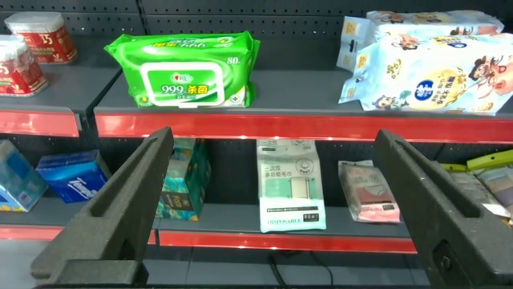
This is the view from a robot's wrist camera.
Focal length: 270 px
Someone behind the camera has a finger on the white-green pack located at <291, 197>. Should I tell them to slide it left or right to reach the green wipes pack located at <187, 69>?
left
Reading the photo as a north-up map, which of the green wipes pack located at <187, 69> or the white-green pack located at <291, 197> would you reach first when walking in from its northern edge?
the green wipes pack
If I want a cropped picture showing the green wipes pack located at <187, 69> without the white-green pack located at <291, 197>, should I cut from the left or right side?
right
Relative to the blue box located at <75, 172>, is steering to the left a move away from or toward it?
toward
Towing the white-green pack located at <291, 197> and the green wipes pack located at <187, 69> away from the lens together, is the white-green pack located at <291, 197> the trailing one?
no
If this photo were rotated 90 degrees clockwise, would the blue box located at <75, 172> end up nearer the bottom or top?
top
